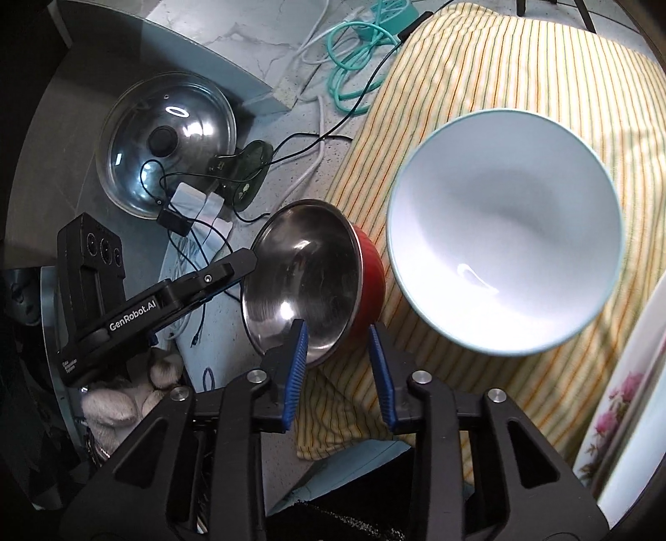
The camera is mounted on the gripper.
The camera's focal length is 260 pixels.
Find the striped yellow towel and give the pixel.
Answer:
(499, 75)
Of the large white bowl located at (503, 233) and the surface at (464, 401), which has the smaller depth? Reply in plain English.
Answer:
The surface at (464, 401) is closer.
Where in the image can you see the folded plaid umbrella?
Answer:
No folded plaid umbrella in view, so I can't say.
